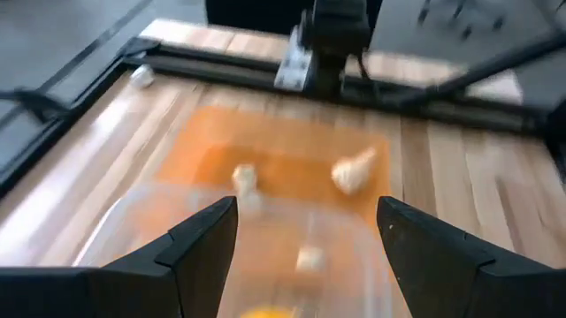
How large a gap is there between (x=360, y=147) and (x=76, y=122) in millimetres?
434

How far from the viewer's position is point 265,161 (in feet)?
1.33

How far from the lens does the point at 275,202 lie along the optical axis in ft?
1.20

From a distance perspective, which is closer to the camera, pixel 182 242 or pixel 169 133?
pixel 182 242

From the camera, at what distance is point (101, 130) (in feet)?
1.41

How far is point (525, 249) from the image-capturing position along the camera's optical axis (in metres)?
0.34

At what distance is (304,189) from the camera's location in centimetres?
38.0

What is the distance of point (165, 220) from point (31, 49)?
8.691 ft

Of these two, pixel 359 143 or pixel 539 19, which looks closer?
pixel 359 143

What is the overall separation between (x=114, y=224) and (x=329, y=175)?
27.2 centimetres

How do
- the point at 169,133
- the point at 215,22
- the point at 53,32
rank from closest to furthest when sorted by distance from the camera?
the point at 169,133 < the point at 215,22 < the point at 53,32

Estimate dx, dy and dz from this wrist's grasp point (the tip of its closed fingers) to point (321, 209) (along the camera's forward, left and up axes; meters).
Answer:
(0.251, -0.036, -0.042)

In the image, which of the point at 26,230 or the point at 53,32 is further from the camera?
the point at 53,32

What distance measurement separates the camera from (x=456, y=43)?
2230mm

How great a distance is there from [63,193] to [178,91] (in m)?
0.23

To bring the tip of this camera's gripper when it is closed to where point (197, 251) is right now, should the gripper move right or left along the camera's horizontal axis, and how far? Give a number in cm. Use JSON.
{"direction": "left", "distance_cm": 3.1}

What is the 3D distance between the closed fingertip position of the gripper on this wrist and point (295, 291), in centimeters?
22.6

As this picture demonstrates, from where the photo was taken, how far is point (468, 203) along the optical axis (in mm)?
376

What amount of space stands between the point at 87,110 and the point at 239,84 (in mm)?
244

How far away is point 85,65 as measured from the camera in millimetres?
1951

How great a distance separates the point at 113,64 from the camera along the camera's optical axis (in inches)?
19.95

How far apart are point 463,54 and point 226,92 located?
91.05 inches

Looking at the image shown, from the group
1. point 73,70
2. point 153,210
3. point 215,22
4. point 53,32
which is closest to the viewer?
point 153,210

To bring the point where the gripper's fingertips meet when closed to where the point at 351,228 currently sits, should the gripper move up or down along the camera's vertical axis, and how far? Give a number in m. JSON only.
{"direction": "down", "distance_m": 0.026}

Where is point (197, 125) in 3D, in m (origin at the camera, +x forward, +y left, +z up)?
(0.441, 0.134, 0.055)

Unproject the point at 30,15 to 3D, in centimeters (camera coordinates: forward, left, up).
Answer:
(230.7, 206.2, 118.7)

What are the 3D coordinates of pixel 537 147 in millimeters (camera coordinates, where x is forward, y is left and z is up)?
(440, -392, 21)
